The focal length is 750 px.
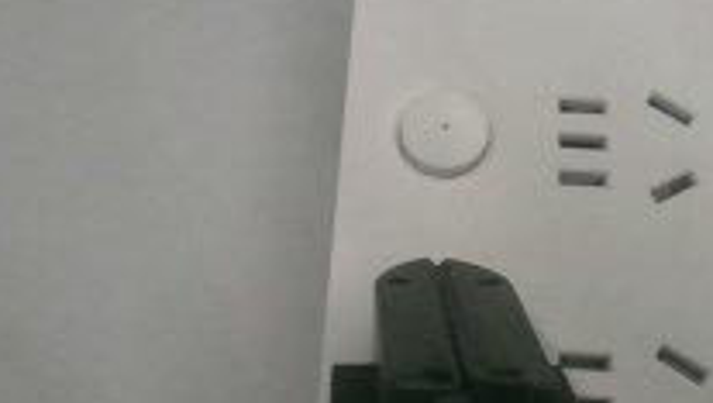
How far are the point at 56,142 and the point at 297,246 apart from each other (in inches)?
2.19

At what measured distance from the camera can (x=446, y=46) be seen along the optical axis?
0.128 meters

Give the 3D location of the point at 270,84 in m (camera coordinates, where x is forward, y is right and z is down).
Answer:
(0.163, -0.018, -0.025)

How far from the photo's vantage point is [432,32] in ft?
0.422

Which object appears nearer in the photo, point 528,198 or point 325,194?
point 528,198

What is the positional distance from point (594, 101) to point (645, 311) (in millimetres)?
35

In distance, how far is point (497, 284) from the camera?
0.091 m

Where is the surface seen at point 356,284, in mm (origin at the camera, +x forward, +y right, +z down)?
(96, 0, 11)

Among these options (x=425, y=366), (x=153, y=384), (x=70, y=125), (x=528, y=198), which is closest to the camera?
(x=425, y=366)

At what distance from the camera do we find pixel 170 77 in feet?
0.537

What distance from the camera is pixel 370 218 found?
0.325ft

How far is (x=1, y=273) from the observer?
14.7cm

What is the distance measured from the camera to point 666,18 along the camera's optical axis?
0.129 meters

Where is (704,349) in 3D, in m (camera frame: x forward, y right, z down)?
(0.108, 0.051, 0.022)

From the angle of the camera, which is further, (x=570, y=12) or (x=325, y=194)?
(x=325, y=194)

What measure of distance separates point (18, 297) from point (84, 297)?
0.042 feet

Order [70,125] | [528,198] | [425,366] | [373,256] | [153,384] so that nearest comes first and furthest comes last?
[425,366] → [373,256] → [528,198] → [153,384] → [70,125]

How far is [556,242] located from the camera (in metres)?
0.113

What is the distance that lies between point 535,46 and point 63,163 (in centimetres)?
9.6

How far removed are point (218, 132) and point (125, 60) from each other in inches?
1.08

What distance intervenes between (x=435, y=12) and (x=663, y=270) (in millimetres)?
56

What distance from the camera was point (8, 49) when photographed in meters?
0.166

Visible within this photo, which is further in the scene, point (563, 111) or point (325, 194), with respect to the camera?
point (325, 194)
